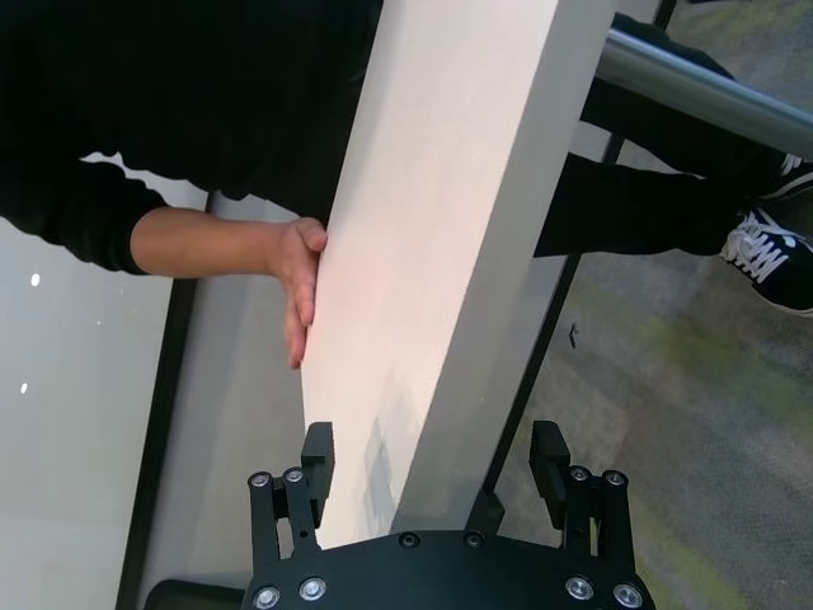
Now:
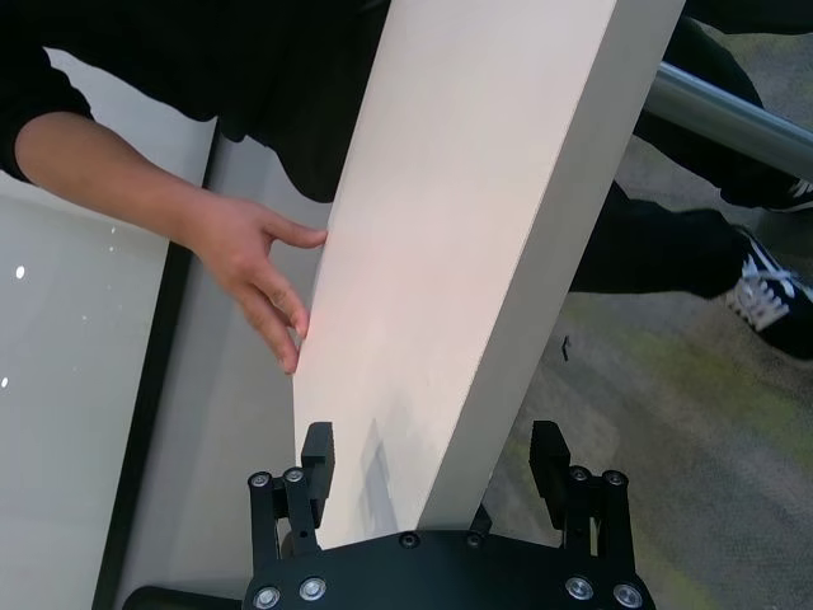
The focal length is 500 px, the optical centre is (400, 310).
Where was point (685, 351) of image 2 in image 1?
[690, 333]
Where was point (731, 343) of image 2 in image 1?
[735, 324]
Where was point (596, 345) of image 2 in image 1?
[602, 331]
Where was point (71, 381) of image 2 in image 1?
[89, 383]
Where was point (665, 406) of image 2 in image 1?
[672, 388]
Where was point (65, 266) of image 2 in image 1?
[79, 270]
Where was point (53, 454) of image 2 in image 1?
[74, 454]
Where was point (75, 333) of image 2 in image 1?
[91, 335]
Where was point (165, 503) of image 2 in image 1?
[184, 499]
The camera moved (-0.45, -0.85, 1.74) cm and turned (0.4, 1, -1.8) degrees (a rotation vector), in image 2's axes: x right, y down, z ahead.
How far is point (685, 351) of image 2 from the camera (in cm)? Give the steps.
In image 1: (690, 333)
Lens distortion: small
With the camera's turn undone = (690, 333) rotated by (-0.4, -1, 1.8) degrees = (678, 345)
Disparity in x = 678 - 685 = -7 px, too small to triangulate
Depth by eye: about 100.5 cm
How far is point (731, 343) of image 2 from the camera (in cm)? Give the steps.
In image 1: (735, 324)
Lens distortion: small
With the camera's turn undone = (735, 324) rotated by (-0.4, -1, 1.8) degrees = (722, 338)
Disparity in x = 722 - 731 = -9 px, too small to triangulate
Depth by eye: about 91.3 cm
